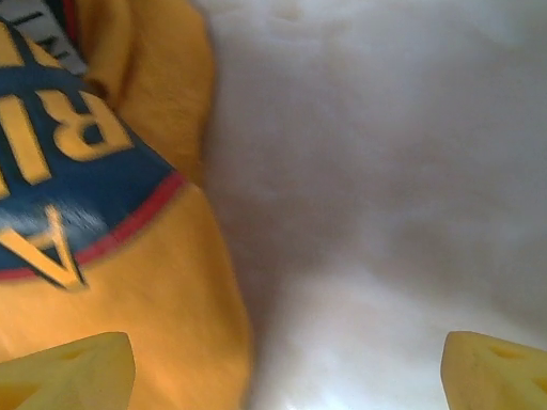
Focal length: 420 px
| the surface at (261,161) z-depth | 15.1 centimeters |
| the surface at (517,394) camera distance | 6.5 centimeters |
| the surface at (261,161) to the surface at (71,111) straight line | 6.4 centimeters |
| viewer distance to the surface at (441,247) | 11.5 centimeters |
| the surface at (71,111) depth (from camera) | 10.9 centimeters |
